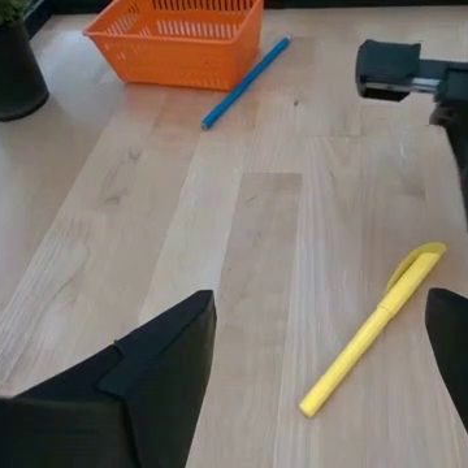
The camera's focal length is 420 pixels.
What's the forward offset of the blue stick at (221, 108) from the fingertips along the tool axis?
31.1 cm
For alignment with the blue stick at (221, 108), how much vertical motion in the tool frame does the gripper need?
up 3.5 cm
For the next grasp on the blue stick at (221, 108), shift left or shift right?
left
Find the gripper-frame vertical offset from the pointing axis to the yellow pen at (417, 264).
down 5.2 cm
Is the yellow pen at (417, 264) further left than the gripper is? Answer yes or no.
no
